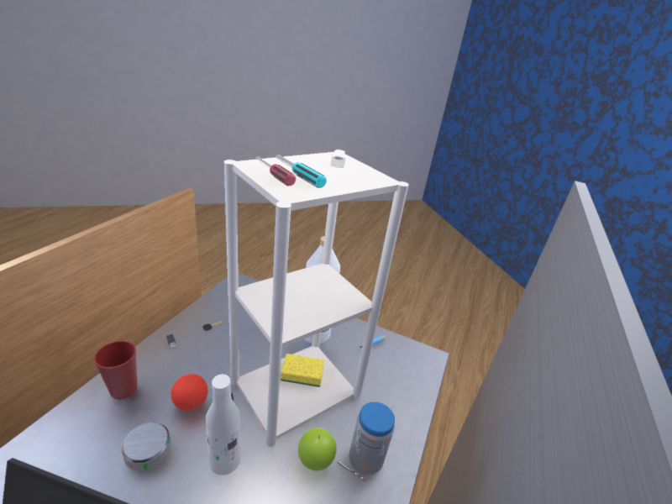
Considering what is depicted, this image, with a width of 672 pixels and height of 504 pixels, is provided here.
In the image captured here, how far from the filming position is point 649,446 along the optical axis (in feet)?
0.929

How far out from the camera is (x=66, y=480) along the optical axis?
1.774ft

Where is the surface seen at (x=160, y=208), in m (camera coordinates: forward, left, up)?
(1.147, 0.523, 0.129)

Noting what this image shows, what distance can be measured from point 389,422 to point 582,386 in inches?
15.12

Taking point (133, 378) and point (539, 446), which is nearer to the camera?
point (539, 446)

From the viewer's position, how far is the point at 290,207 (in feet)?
1.748

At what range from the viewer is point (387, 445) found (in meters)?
0.741

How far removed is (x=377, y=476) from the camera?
0.779 metres

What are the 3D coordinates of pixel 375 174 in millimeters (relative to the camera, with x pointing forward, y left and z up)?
(690, -71, 139)

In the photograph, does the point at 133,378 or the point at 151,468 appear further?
the point at 133,378

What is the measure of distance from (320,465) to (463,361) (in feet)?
6.039

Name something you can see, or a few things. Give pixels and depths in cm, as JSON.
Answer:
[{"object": "bottle", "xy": [223, 428], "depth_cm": 67.6}, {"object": "jar", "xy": [371, 438], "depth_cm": 71.7}, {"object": "sponge", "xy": [302, 370], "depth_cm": 93.5}, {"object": "screwdriver", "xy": [280, 172], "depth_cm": 59.2}]

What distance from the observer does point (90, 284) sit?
3.300ft

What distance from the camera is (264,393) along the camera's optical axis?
2.961 feet

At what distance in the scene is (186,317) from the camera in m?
1.103

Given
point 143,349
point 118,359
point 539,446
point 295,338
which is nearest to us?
point 539,446

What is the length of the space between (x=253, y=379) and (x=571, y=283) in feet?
2.318

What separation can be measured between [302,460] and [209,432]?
0.193 metres
